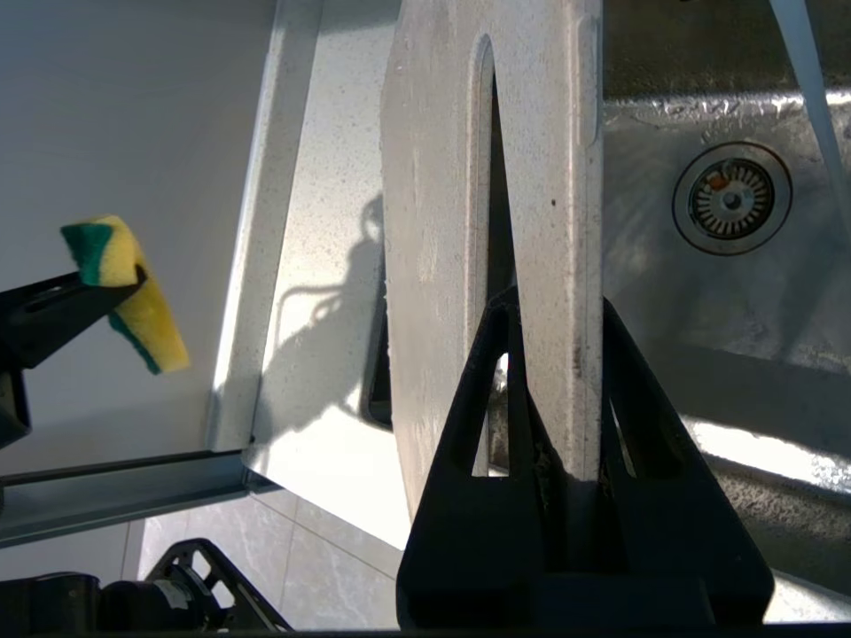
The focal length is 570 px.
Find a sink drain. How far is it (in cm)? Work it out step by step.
Location: (732, 189)
Opposite edges: (694, 161), (769, 237)
Span in pixels = √((769 − 694)² + (237 − 161)²) = 107 px
Actual span ≈ 11.1 cm
Depth = focal length × actual span / span in pixels = 570 × 11.1 / 107 = 59.1 cm
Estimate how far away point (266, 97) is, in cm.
60.8
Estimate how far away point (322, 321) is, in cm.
59.8
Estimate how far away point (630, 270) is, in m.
0.632
